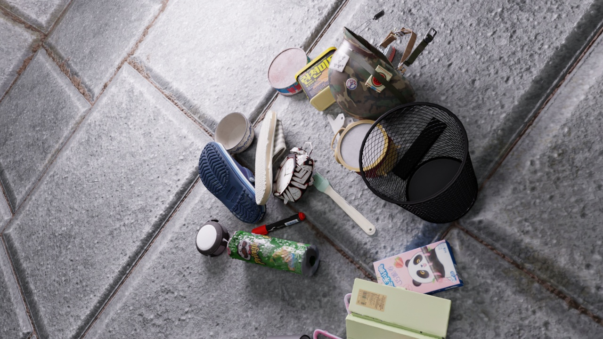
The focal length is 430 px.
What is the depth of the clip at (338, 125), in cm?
106.1
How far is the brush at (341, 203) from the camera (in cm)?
99.0
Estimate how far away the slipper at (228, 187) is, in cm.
113.3
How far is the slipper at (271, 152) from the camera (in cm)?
109.3
